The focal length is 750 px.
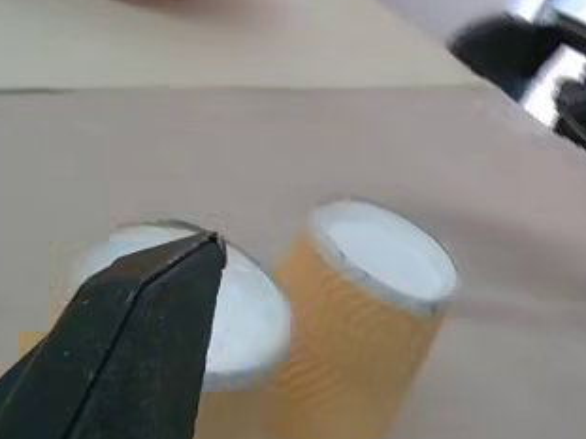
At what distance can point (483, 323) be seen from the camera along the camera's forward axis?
380 mm

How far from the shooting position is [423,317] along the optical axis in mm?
229

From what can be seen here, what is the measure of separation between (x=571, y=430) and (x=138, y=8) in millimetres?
392

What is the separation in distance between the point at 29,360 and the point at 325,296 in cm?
15.9

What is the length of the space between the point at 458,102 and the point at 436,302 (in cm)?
49.2

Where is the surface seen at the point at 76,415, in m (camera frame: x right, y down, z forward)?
(-0.018, 0.016, 0.065)

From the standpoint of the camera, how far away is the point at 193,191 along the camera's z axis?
14.67 inches

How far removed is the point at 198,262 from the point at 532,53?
0.979 ft

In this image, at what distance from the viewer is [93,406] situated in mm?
67

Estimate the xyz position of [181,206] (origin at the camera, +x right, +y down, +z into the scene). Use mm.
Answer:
(-51, -7, 358)

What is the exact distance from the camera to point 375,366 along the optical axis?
0.233 meters

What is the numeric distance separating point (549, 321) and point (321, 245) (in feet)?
0.757

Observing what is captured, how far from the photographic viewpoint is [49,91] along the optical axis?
0.396 meters

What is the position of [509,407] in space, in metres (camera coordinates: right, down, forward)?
(0.098, 0.086, 0.329)

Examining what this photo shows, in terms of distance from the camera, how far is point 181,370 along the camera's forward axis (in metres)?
0.089

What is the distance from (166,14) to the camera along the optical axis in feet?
1.781

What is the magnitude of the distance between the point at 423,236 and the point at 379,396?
5.5cm

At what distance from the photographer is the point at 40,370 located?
70 millimetres
